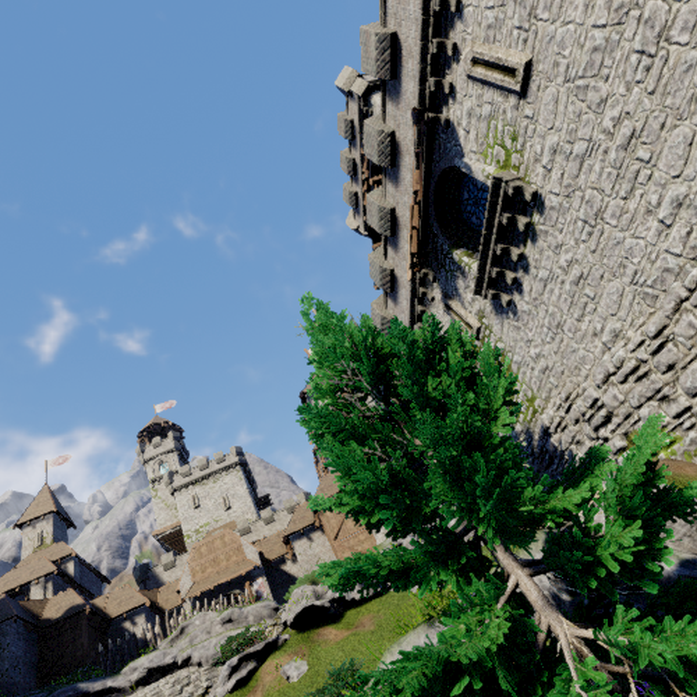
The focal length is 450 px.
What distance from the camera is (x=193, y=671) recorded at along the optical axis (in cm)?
2308

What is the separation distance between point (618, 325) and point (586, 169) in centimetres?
393

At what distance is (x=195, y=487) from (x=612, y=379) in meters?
62.9

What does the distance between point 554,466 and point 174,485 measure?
6059cm

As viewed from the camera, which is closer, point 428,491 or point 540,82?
point 428,491

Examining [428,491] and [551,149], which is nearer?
[428,491]

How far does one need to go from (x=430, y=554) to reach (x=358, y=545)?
3125cm

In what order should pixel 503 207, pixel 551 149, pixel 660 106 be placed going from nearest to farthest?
pixel 660 106 → pixel 551 149 → pixel 503 207

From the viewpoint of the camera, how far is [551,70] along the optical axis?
435 inches

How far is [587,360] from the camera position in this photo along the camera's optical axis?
41.7 ft

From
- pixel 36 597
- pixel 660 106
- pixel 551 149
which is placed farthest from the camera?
pixel 36 597

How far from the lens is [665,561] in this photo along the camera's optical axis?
10.8 feet

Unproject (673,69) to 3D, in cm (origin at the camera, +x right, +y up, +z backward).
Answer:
(609, 518, -864)

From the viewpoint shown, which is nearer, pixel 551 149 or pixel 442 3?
pixel 551 149

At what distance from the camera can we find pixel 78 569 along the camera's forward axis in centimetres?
3994

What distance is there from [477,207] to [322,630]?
18.8 metres

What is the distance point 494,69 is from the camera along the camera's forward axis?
12.6 meters

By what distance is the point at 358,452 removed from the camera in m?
4.33

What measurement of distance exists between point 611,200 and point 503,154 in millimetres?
3828

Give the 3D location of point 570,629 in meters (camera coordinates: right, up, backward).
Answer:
(1.93, -2.45, -3.68)

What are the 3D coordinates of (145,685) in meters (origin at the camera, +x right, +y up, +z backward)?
(-10.93, -18.22, -22.98)

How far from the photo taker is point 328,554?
35513 millimetres

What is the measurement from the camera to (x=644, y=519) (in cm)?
362
